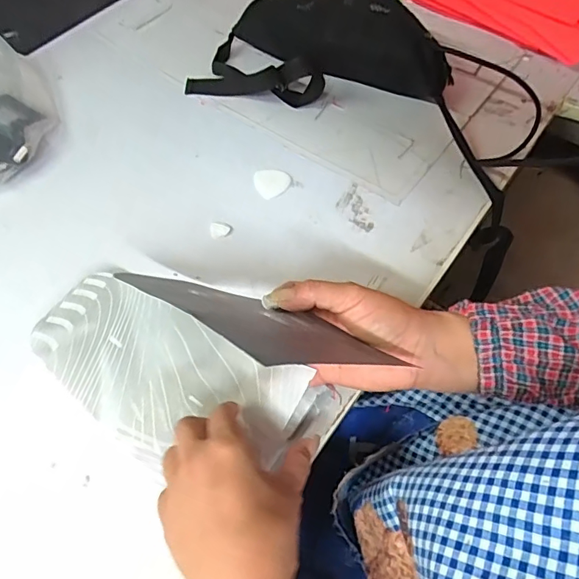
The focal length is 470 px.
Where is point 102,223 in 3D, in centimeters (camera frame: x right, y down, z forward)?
(-20.3, -7.1, 51.2)

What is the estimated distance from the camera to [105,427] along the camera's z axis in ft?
1.271

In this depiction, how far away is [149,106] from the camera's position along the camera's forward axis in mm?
611

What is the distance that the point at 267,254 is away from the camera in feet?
1.621

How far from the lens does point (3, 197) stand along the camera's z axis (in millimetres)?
537

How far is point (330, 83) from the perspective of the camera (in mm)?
620

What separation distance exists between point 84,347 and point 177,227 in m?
0.161

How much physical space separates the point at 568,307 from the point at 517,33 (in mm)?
473

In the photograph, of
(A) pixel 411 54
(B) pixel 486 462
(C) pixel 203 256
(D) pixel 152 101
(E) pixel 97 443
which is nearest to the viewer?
(B) pixel 486 462

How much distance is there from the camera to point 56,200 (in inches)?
20.94

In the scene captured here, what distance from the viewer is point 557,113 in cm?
60.4

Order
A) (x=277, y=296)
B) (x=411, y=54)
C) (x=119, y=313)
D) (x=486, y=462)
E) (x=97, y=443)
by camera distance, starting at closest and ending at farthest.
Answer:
(x=486, y=462), (x=277, y=296), (x=97, y=443), (x=119, y=313), (x=411, y=54)

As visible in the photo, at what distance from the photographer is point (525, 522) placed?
0.237m

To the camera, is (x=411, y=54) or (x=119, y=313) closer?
(x=119, y=313)

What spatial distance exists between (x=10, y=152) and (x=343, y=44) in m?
0.401

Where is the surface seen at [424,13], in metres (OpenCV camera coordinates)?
(0.198, -0.405, 0.696)

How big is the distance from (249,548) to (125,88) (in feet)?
1.939

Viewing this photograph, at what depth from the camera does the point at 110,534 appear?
362 millimetres

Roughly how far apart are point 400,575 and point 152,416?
223 mm

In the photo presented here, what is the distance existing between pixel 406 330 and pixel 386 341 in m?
0.016

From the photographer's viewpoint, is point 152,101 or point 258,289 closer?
point 258,289

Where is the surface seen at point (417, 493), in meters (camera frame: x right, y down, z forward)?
(0.083, 0.131, 0.305)

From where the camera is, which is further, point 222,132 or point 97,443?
point 222,132
